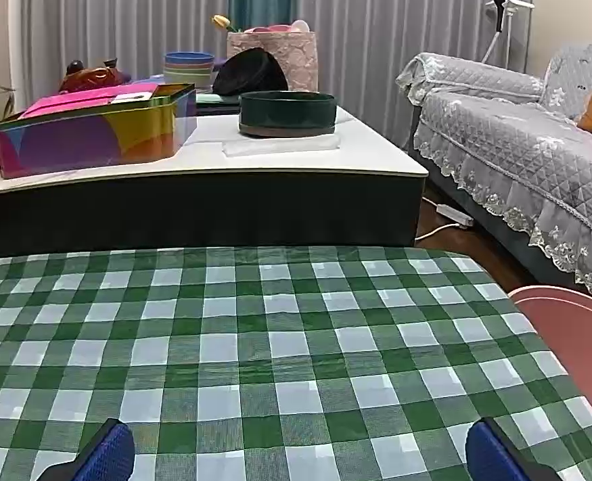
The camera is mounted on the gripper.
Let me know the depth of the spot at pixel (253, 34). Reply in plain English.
That's 0.89m.
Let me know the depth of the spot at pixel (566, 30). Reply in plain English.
That's 1.67m.
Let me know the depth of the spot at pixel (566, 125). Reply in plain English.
That's 1.30m.
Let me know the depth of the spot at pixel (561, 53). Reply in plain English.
That's 1.61m.
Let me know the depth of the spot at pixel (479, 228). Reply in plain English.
That's 1.37m.
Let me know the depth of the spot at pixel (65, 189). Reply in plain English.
That's 0.42m.
